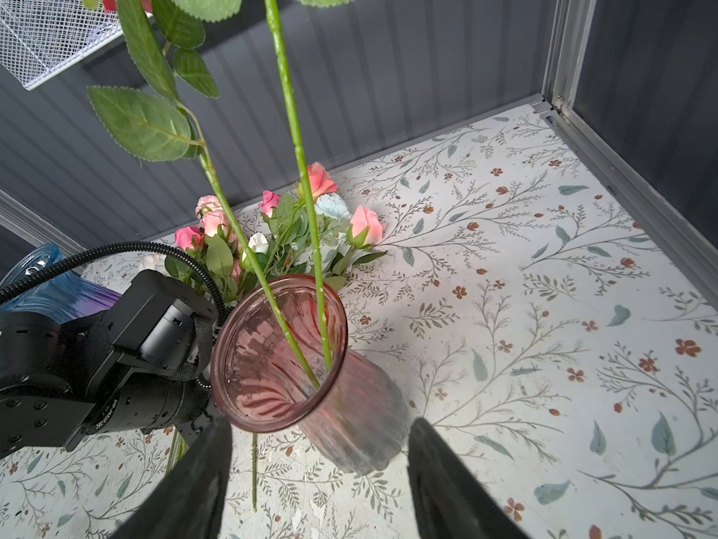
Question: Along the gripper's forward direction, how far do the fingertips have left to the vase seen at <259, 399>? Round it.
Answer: approximately 8 centimeters

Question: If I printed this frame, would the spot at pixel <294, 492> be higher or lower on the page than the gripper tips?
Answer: lower

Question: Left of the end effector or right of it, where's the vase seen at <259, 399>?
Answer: left

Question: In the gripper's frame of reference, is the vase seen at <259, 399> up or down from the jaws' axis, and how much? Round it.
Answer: down by 8 centimeters

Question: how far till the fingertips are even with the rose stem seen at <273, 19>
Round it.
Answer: approximately 10 centimeters

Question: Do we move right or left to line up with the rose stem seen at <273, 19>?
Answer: left

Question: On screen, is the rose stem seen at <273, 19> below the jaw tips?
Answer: no

